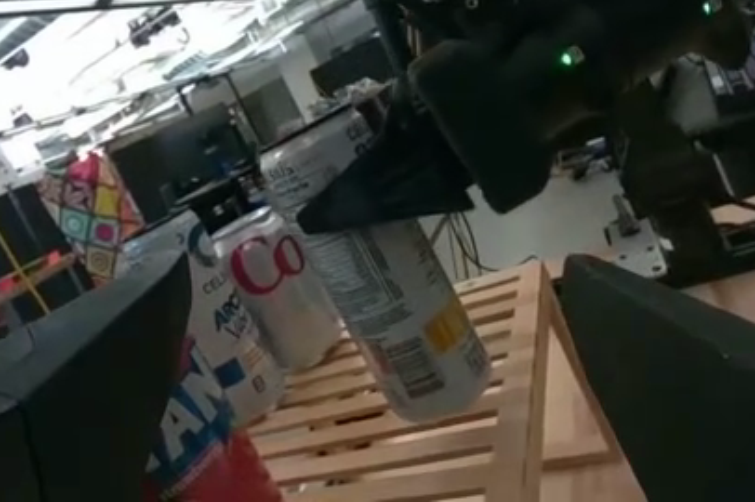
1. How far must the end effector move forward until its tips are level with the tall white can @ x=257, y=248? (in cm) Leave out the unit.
31.0
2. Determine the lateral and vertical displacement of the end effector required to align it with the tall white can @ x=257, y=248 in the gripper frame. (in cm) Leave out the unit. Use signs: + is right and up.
(-6.1, -15.2)
